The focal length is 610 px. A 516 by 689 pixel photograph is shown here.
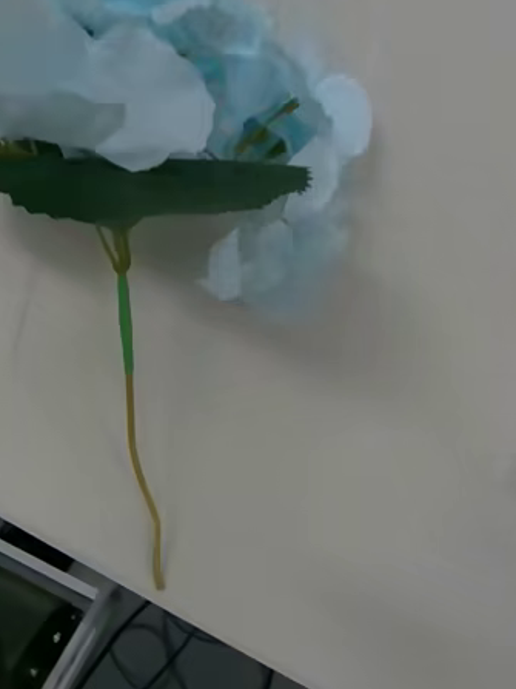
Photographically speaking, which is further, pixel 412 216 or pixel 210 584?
pixel 210 584

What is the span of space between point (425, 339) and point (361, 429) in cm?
5.2

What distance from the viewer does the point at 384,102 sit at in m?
0.23

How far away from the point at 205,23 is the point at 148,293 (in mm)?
139

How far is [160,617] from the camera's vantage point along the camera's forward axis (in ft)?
4.60

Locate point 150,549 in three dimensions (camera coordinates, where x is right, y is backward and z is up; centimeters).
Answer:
(-6.0, -33.7, -11.5)

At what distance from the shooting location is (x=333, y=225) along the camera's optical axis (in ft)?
0.82

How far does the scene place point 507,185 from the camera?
0.23 meters

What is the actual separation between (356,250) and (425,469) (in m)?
0.10

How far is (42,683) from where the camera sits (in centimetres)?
53.8

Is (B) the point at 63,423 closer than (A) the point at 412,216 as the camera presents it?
No

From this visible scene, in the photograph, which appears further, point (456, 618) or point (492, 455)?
point (456, 618)

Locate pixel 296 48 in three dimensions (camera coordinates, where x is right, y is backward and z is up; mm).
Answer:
(15, -231, 113)

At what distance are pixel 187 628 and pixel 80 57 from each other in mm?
1453

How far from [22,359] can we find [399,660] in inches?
10.03

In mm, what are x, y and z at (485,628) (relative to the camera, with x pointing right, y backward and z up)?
(113, -296, -141)

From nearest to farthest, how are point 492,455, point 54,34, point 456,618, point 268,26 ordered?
point 54,34 < point 268,26 < point 492,455 < point 456,618

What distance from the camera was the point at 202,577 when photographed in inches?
13.15

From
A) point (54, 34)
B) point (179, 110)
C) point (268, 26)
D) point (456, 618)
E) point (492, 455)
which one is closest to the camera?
point (54, 34)

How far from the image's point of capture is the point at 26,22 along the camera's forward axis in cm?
13.3

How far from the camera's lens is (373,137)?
23.4 centimetres

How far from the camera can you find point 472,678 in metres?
0.31

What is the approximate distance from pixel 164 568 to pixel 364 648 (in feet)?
0.39
